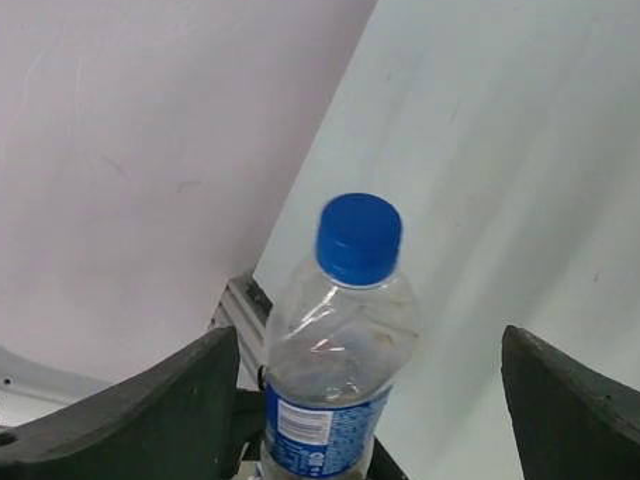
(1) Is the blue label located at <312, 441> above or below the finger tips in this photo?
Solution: below
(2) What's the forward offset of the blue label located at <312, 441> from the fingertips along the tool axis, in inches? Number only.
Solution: 1.1
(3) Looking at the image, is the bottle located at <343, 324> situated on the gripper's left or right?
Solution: left
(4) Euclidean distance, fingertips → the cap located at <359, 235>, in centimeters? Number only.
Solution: 4.7
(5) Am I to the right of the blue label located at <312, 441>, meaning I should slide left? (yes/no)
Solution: yes
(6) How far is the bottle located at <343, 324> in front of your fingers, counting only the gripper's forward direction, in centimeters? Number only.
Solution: 4.3
